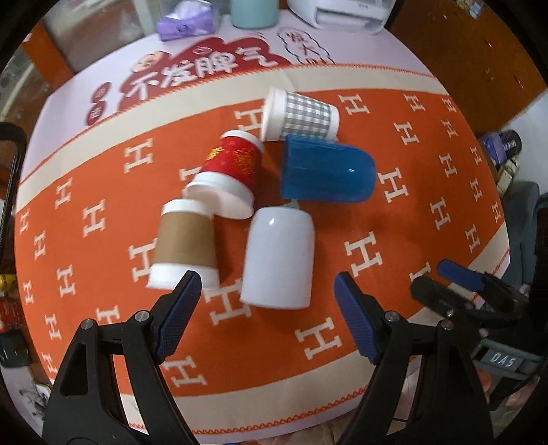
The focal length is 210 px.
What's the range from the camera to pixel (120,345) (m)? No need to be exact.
about 0.06 m
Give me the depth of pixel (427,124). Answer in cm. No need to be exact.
about 31 cm
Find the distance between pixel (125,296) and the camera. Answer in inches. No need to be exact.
about 8 in
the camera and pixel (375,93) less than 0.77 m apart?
yes
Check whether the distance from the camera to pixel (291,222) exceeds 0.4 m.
no
